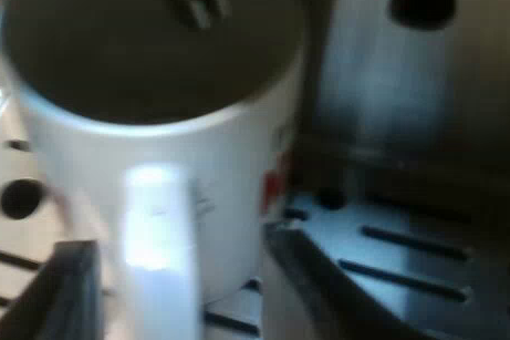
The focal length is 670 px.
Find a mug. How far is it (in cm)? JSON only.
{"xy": [157, 122], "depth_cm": 15.3}
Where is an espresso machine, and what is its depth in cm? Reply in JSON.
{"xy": [386, 279], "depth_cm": 22.8}
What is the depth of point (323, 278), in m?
0.095
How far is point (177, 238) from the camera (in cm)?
14.8
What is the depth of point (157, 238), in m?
0.148
